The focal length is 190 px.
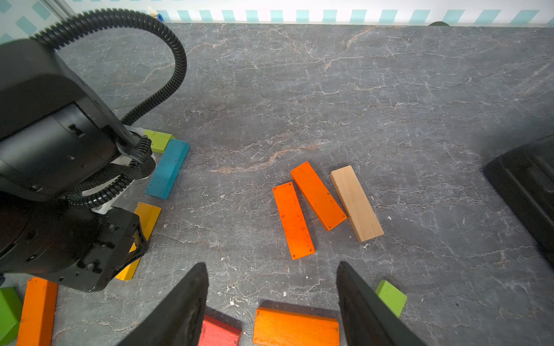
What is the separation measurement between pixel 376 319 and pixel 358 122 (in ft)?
0.97

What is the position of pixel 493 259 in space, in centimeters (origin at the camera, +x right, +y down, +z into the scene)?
(25.5, 9.9, 22.3)

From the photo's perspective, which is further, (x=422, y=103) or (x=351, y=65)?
(x=351, y=65)

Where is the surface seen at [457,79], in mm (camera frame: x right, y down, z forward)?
(314, -139, 328)

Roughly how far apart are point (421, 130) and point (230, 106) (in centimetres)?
31.7

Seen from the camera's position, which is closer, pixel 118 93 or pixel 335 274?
pixel 335 274

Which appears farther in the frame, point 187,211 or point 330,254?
point 187,211

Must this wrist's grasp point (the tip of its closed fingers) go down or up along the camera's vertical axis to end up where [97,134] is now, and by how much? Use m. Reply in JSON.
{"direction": "up", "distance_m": 0.071}

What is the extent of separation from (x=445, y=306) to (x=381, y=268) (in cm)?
6.8

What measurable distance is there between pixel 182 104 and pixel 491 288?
504mm

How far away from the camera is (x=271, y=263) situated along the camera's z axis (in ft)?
0.81

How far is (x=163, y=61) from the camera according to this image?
430 millimetres

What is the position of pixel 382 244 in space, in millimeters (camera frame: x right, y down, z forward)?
(138, 90, 242)

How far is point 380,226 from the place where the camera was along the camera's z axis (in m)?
0.24

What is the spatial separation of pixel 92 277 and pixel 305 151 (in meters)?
0.28

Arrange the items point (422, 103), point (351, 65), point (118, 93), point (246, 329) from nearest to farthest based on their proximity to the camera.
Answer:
point (246, 329) → point (422, 103) → point (351, 65) → point (118, 93)

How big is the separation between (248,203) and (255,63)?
26.9 cm

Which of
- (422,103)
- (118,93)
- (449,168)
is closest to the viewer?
(449,168)

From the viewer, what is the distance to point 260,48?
412mm

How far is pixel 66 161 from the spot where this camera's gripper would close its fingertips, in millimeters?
144

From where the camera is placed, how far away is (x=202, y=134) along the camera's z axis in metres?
0.34

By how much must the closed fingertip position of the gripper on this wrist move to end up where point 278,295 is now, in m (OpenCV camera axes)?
(0.007, 0.092, 0.138)

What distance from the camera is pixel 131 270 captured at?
25.7cm

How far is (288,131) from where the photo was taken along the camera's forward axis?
0.32m

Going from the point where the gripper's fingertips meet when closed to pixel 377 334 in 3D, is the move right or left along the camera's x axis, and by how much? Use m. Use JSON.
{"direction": "right", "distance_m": 0.032}

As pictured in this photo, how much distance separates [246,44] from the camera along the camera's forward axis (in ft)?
1.39

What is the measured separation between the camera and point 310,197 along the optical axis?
260 mm
